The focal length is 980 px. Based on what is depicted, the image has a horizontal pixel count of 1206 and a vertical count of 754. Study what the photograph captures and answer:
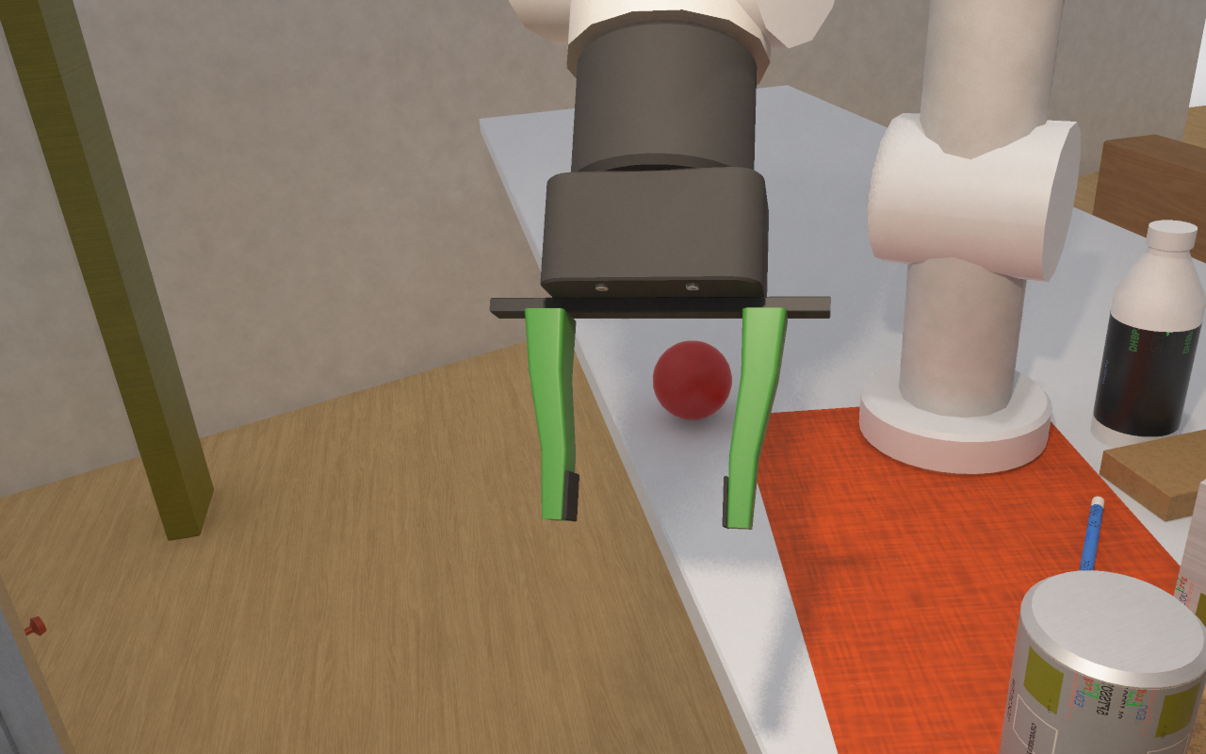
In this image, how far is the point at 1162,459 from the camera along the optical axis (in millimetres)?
687

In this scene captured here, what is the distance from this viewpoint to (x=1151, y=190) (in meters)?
1.973

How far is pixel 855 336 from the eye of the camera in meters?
0.959

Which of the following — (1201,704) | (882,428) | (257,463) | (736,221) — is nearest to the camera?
(736,221)

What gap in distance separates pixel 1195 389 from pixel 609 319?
1.777 ft

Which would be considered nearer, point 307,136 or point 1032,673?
point 1032,673

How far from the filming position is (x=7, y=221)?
7.847 ft

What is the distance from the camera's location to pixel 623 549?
86.77 inches

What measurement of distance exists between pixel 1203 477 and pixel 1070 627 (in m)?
0.327

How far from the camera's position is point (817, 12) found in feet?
1.353

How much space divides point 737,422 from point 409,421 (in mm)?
2550

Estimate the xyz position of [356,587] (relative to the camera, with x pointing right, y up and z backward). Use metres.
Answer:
(-0.542, -0.463, -2.148)

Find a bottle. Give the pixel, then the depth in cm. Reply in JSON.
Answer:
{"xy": [1150, 341], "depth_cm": 69.6}

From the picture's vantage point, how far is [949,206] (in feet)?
2.157

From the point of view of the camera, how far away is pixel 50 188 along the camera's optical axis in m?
2.415

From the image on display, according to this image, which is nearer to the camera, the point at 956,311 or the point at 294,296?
the point at 956,311

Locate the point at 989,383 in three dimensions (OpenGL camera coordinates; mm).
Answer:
(285, -5, -719)

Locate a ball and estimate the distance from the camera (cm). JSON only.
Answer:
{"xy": [692, 380], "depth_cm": 78.9}

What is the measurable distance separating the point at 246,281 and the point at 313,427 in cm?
45.5
